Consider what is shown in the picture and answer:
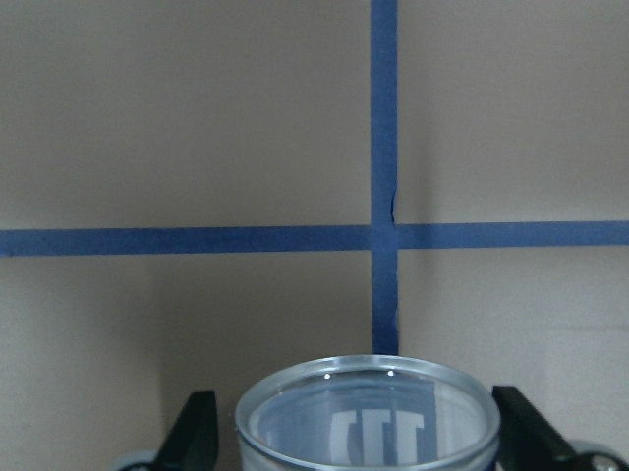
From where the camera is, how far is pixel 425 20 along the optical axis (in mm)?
164

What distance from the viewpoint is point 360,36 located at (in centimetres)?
16.4

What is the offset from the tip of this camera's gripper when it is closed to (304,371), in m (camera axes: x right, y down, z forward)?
(-0.017, -0.010, 0.003)

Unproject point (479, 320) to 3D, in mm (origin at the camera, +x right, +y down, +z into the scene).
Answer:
(60, 33, 173)

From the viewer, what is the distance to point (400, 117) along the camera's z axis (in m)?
0.166

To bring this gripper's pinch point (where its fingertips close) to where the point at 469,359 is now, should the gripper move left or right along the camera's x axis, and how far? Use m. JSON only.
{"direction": "right", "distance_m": 0.046}

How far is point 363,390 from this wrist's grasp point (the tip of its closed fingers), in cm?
0.6

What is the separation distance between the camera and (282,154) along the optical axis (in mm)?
165

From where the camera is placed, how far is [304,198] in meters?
0.167

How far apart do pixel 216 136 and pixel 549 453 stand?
0.457 feet

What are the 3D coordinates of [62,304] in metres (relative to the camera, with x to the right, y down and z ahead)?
(-0.094, 0.026, 0.165)

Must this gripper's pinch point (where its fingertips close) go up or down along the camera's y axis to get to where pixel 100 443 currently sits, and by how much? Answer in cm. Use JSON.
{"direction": "down", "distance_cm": 1.9}

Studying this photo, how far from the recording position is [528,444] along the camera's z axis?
120 millimetres

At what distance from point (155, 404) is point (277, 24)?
147 mm

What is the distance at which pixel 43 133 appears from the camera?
0.161m

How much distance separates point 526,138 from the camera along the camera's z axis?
16.9 cm

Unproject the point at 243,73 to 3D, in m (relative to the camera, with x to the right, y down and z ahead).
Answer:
(-0.028, -0.057, 0.163)

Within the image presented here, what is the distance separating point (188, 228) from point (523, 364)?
137mm

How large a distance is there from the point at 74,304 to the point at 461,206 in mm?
147

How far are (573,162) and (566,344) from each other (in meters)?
0.070

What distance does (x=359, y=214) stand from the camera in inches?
6.61

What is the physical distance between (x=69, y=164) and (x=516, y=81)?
0.165 meters
